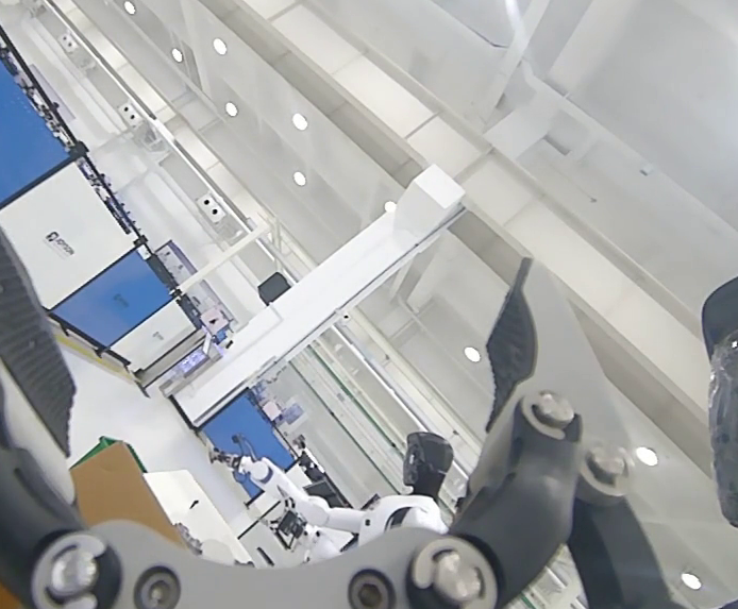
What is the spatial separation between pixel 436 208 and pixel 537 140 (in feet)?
3.87

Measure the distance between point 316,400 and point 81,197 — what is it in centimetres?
504.5

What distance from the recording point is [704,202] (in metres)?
4.82

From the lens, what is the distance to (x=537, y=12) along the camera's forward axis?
4.44 meters

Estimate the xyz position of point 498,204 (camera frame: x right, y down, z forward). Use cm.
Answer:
(132.1, -104.0, 553.1)

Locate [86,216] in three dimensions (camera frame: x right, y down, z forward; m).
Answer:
(-1.885, -0.574, 3.107)

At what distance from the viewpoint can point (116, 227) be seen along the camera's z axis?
3.42 m

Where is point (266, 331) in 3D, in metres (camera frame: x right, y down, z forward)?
(-1.157, 0.318, 5.841)

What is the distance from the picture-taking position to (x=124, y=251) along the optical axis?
366.4cm

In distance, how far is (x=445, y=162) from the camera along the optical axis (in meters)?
5.59

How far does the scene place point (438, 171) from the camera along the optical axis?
546.9 centimetres

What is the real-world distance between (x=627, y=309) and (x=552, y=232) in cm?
98.1

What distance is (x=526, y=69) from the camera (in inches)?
189.94

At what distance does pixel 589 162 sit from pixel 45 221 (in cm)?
483.4

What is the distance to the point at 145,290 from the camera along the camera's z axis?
13.826 ft

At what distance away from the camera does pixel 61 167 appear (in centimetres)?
265.5

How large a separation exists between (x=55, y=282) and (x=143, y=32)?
5.71 m
